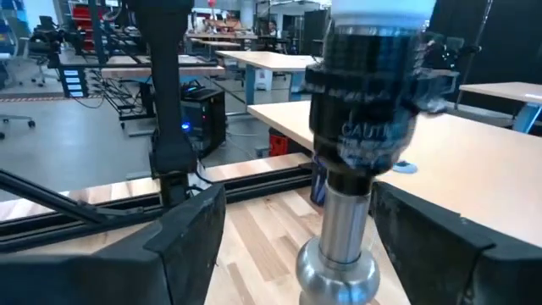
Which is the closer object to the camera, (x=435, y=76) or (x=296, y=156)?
(x=435, y=76)

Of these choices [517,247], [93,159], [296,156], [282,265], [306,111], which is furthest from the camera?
[93,159]

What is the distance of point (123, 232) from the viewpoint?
502 mm

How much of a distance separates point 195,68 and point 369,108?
211.6 cm

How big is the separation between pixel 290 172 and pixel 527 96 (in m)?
2.079

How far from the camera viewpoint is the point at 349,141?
0.319ft

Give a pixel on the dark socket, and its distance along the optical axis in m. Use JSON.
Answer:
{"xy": [372, 127], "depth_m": 0.093}

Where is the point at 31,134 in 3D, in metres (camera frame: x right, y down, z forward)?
(-2.422, -0.167, 2.760)

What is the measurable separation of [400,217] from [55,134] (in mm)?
3518

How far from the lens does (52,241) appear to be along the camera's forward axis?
468 mm

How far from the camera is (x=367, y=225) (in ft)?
1.762

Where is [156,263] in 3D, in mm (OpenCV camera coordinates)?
(-24, 24, 57)

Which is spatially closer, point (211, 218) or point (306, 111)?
point (211, 218)

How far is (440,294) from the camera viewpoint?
6.8cm

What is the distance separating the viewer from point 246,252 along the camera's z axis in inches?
18.45

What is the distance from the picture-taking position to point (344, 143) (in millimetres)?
98

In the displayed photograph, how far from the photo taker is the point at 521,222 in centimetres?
46.1
